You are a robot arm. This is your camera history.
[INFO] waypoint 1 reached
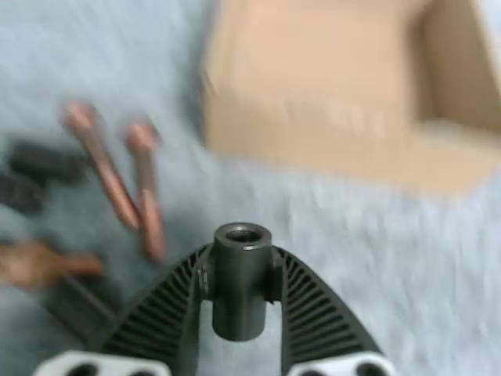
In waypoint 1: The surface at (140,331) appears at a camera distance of 83 mm.
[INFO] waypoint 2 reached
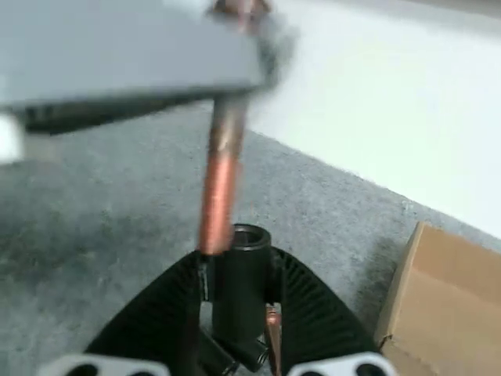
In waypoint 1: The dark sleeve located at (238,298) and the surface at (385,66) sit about 209 mm from each other.
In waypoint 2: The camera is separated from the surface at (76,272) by 264 mm.
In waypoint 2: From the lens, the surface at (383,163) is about 471 mm away.
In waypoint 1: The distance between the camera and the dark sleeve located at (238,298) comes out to 112 mm.
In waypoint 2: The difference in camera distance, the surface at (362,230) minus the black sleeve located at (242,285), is 270 mm.
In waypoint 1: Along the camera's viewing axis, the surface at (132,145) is 188 mm out.
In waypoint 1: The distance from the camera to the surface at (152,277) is 162 mm.
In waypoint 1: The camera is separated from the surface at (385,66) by 252 mm.
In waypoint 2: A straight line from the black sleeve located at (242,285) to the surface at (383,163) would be 403 mm long.
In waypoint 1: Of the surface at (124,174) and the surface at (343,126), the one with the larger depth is the surface at (124,174).
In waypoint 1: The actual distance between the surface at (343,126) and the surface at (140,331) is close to 118 mm.
